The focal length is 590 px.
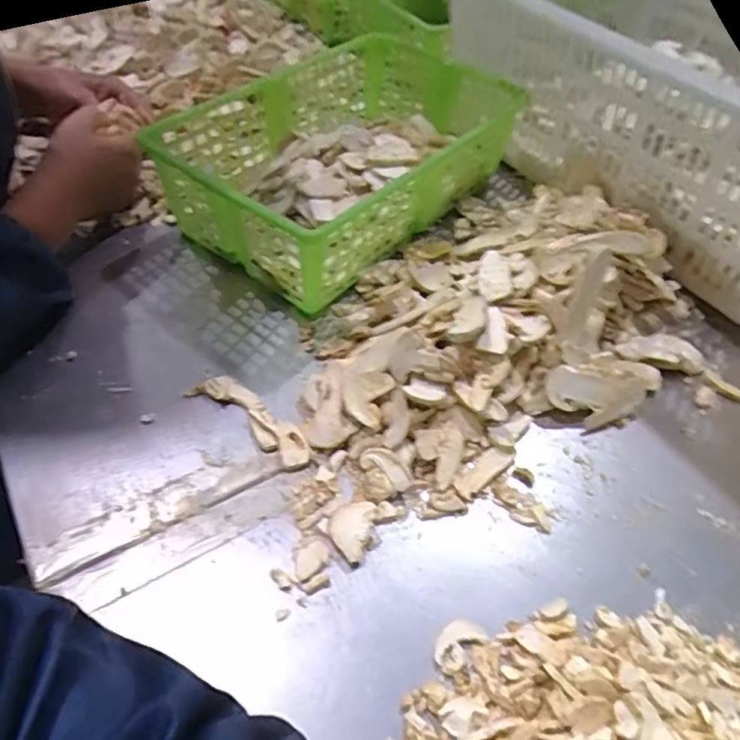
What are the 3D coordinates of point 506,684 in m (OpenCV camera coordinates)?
(0.078, 0.179, 0.337)

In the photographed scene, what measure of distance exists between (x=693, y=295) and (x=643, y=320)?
0.067 meters

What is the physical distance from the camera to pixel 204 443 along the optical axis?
44.2cm

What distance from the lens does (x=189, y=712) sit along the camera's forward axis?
26.7cm

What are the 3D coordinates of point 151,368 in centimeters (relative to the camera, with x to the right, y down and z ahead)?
(-17.7, -0.2, 48.0)

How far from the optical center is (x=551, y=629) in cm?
36.3

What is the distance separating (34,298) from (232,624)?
30.9 cm

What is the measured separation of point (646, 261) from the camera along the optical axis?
1.828ft

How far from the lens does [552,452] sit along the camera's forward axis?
0.451 m

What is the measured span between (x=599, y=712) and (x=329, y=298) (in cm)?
37.1

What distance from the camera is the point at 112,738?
0.255 meters

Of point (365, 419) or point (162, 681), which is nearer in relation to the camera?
point (162, 681)

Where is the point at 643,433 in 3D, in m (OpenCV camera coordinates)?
(0.217, 0.050, 0.470)

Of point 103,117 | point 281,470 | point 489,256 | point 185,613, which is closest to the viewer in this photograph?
point 185,613

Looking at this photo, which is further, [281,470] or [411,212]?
[411,212]

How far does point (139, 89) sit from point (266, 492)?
23.39 inches

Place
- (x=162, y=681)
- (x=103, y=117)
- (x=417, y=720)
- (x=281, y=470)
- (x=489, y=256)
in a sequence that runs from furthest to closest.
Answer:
1. (x=103, y=117)
2. (x=489, y=256)
3. (x=281, y=470)
4. (x=417, y=720)
5. (x=162, y=681)

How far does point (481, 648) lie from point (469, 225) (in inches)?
16.36

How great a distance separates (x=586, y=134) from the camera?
1.933ft

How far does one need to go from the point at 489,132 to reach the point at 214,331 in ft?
1.125

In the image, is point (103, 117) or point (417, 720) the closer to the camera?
point (417, 720)

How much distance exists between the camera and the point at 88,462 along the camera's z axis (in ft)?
1.410

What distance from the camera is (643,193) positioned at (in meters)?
0.563
